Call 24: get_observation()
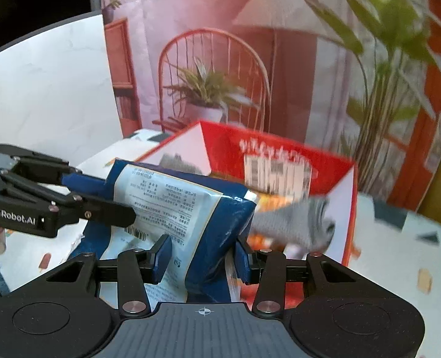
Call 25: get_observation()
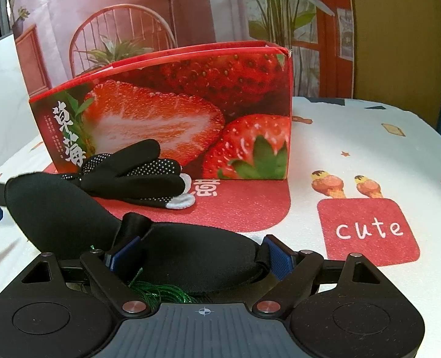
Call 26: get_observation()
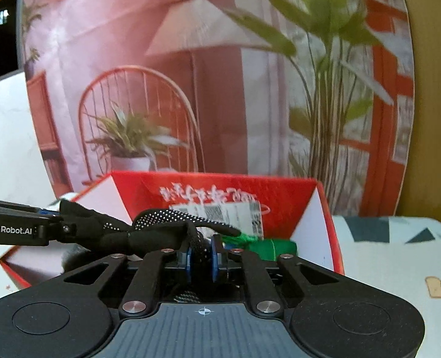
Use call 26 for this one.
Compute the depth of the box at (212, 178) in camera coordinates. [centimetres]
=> 29.3cm.
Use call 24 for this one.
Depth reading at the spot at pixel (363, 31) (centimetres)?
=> 36.1cm.
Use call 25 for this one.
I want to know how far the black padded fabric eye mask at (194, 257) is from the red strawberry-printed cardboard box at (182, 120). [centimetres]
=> 12.6cm.
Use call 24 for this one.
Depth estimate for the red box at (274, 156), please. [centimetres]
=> 40.6cm.
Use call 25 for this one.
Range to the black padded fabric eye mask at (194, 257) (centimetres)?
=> 13.4cm.
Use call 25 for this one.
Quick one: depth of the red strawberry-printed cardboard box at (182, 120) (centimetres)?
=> 20.5cm.
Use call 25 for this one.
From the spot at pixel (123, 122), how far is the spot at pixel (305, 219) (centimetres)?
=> 19.5cm.
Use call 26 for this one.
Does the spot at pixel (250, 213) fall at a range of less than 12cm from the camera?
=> No.
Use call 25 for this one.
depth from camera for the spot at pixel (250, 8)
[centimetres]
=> 47.8cm.
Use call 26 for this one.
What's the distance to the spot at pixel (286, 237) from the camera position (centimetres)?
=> 29.9cm.
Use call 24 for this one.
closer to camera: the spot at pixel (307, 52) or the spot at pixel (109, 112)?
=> The spot at pixel (307, 52).
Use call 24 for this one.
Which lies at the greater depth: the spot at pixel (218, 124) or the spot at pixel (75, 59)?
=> The spot at pixel (75, 59).
